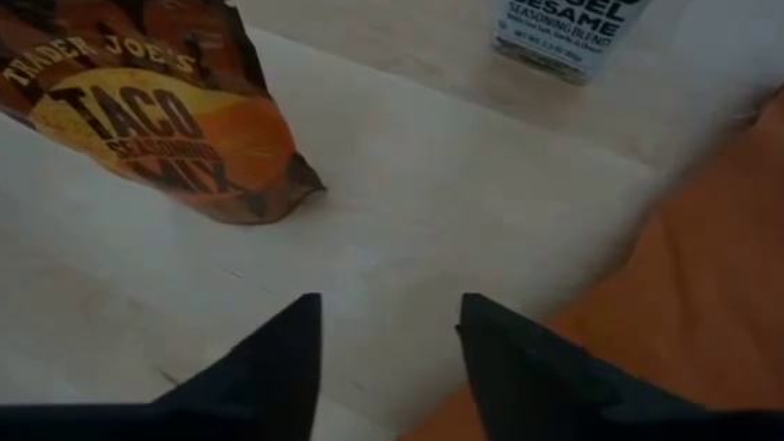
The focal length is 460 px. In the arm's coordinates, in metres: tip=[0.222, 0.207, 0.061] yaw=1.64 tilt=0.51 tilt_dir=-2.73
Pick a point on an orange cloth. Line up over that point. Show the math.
Orange cloth: at (683, 285)
Where the gripper would land: (409, 297)
Offset right in the image ≈ 0.092 m
Offset up in the image ≈ 0.005 m
Image right, in the arm's axes = (cos(yaw), sin(yaw)) = (cos(1.64), sin(1.64)) = (-0.069, 0.998)
Image up, in the arm's axes = (-sin(yaw), cos(yaw)) = (-0.998, -0.069)
Move = offset right × image right + offset up × image up = 0.092 × (-0.069, 0.998) + 0.005 × (-0.998, -0.069) = (-0.011, 0.091) m
Goal = tip + move = (0.222, 0.207) + (-0.011, 0.091) = (0.211, 0.298) m
Length of the move = √((-0.011)² + 0.091²) = 0.092 m
Lined up to begin with (within 0.02 m)? 0.092 ≥ 0.02, so no
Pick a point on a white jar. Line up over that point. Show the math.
White jar: at (571, 17)
Where the gripper would land: (409, 297)
Offset right in the image ≈ 0.054 m
Offset up in the image ≈ 0.091 m
Image right, in the arm's axes = (cos(yaw), sin(yaw)) = (cos(1.64), sin(1.64)) = (-0.069, 0.998)
Image up, in the arm's axes = (-sin(yaw), cos(yaw)) = (-0.998, -0.069)
Move = offset right × image right + offset up × image up = 0.054 × (-0.069, 0.998) + 0.091 × (-0.998, -0.069) = (-0.095, 0.048) m
Goal = tip + move = (0.222, 0.207) + (-0.095, 0.048) = (0.127, 0.255) m
Length of the move = √((-0.095)² + 0.048²) = 0.106 m
Lined up to begin with (within 0.02 m)? 0.106 ≥ 0.02, so no
